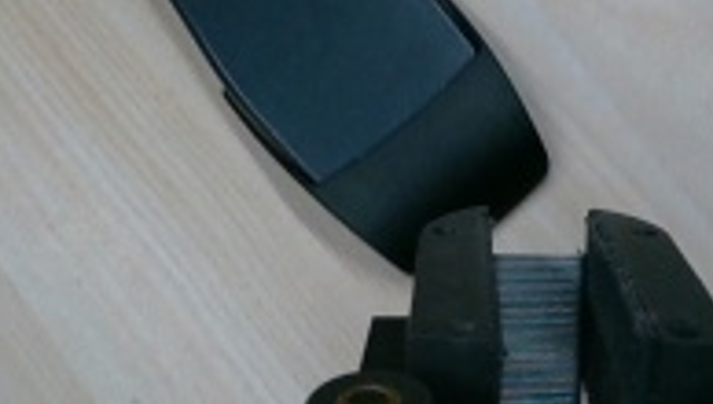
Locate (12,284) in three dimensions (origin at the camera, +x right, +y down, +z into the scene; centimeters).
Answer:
(-7.7, 1.9, 19.3)

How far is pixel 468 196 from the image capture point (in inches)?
6.37

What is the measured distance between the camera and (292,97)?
17.0cm

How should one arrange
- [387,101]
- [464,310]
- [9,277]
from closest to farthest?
[464,310] < [387,101] < [9,277]

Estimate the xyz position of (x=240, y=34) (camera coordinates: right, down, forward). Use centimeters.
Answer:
(-2.4, -3.6, 17.7)

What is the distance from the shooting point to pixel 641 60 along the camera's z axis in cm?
16.6

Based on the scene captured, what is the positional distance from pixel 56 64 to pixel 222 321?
7.8cm

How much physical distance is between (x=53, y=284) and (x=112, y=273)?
0.047 ft

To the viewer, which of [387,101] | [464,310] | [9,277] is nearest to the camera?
[464,310]

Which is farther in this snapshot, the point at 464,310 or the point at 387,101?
the point at 387,101

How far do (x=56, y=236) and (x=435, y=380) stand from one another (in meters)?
0.139

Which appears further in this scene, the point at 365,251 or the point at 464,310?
the point at 365,251

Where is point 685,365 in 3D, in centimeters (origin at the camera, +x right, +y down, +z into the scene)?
(3.0, 1.5, 7.0)

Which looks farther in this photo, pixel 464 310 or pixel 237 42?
pixel 237 42

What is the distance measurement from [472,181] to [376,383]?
0.302 ft

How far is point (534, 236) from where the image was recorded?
163 millimetres

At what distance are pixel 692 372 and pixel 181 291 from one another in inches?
5.13

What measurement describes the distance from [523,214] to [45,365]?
11.0 cm

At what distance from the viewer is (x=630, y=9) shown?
0.170 m

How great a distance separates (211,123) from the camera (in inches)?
7.47

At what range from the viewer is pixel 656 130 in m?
0.162

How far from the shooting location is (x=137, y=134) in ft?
0.636

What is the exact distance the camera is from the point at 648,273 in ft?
0.270
